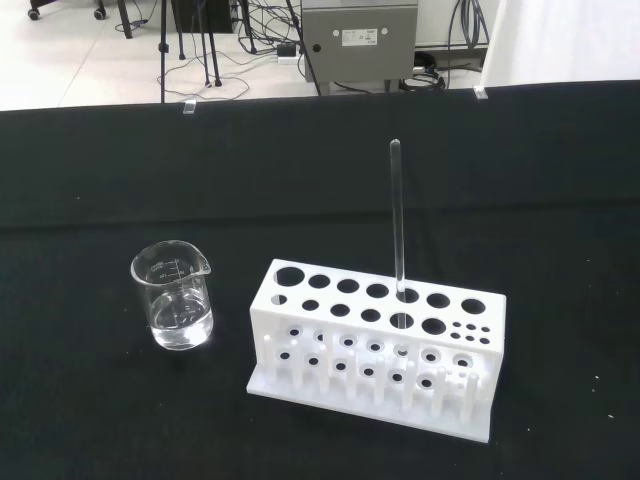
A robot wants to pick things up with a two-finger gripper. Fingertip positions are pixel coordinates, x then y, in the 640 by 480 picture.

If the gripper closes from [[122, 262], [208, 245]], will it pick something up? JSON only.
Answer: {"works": false, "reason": "slips"}

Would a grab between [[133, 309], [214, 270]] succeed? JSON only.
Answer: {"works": true}

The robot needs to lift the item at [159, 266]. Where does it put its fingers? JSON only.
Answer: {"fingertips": [[127, 294], [217, 271]]}

